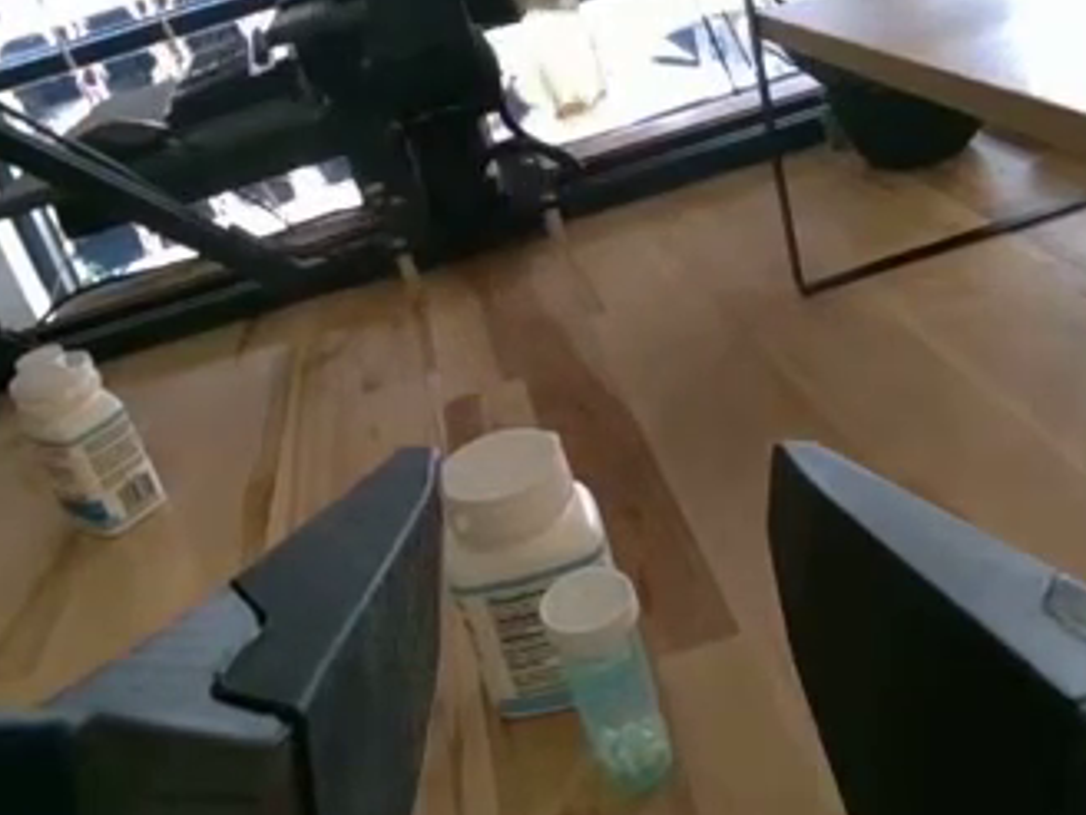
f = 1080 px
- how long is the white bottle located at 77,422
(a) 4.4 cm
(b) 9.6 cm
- (b) 9.6 cm
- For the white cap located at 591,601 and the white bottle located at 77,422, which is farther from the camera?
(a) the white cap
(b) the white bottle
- (b) the white bottle
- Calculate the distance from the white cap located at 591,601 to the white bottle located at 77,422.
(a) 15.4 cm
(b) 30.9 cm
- (b) 30.9 cm
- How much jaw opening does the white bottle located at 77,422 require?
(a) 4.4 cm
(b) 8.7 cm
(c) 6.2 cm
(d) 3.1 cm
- (a) 4.4 cm
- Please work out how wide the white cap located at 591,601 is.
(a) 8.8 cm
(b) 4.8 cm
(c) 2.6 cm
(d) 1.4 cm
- (c) 2.6 cm
